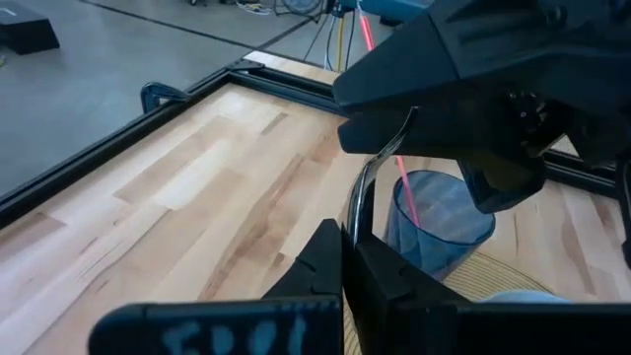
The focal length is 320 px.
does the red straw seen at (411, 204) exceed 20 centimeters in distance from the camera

Yes

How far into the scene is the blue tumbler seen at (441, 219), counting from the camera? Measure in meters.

Roughly 0.320 meters.

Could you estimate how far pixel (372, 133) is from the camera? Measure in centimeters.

That's 13.0 centimeters.

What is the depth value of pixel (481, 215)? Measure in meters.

Roughly 0.283 meters from the viewpoint.

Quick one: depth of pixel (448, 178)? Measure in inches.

Roughly 12.0 inches.

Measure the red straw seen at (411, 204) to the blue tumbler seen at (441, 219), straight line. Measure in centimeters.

roughly 4.5 centimeters

